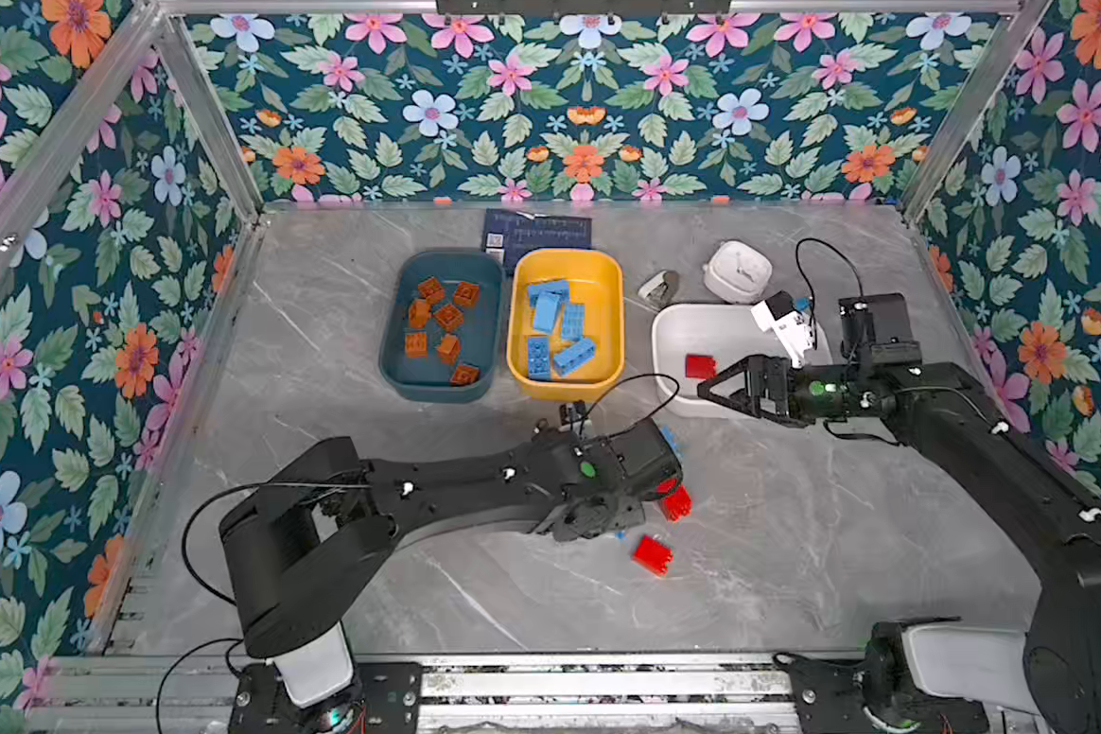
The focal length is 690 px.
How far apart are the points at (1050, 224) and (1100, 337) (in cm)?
16.4
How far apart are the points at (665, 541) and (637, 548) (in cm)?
4.0
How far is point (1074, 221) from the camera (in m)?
0.897
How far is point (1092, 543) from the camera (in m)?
0.441
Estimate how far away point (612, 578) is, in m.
0.835
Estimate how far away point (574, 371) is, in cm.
99.8
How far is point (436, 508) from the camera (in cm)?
48.9
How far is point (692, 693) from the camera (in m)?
0.765
